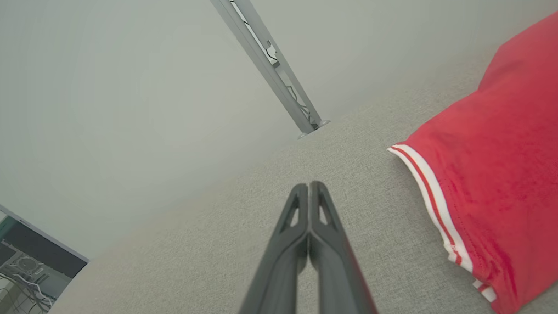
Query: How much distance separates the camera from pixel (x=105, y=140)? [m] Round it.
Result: About 0.84 m
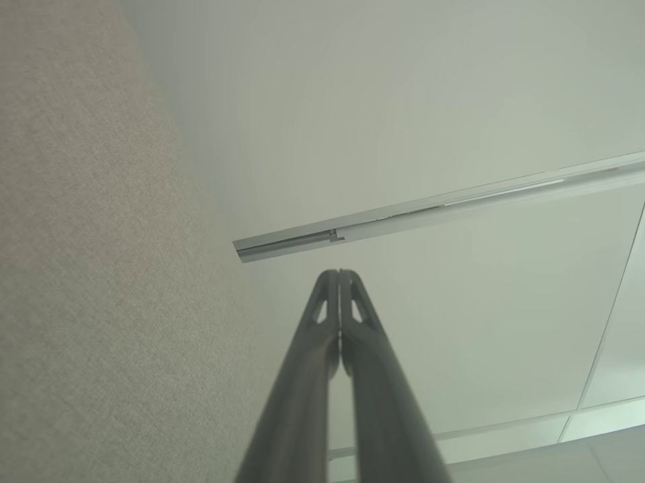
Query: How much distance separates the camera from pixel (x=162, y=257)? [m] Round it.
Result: About 0.28 m
